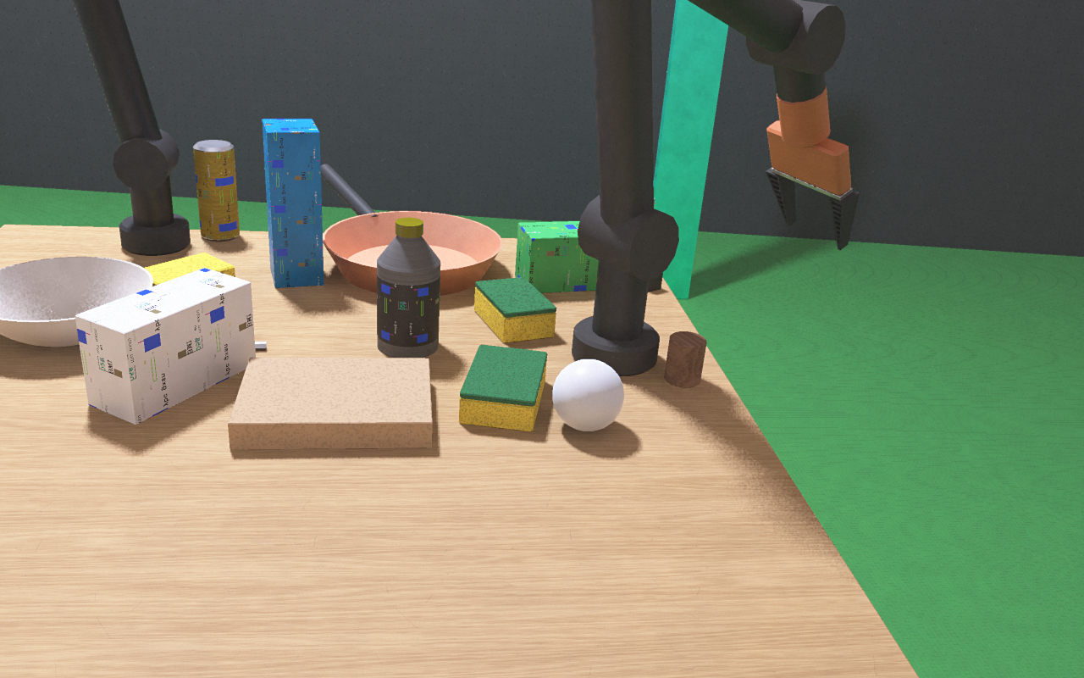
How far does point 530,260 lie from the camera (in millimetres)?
1216

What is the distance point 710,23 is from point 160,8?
2.378m

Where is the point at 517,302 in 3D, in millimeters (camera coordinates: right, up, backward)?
(-28, 42, -1106)

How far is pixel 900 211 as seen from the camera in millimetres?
4443

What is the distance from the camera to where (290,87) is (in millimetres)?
4182

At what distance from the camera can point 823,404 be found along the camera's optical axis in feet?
9.732

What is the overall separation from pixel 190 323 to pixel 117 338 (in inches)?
2.98

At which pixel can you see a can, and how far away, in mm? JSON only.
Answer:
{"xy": [217, 190], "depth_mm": 1295}

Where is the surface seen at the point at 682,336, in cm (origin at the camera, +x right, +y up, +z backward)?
(15.3, 0.3, -102.6)

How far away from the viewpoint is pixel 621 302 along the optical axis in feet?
3.347

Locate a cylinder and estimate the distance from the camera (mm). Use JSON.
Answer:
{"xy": [685, 359], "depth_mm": 1010}

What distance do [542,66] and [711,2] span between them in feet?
10.909

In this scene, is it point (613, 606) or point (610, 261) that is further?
point (610, 261)

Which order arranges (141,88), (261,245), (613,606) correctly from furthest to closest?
(261,245)
(141,88)
(613,606)

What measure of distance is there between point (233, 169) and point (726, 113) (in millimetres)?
3292

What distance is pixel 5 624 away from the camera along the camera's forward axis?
639 millimetres

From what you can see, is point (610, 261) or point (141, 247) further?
point (141, 247)

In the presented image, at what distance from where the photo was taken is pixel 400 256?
1.000 m

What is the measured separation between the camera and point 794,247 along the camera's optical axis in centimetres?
436.9
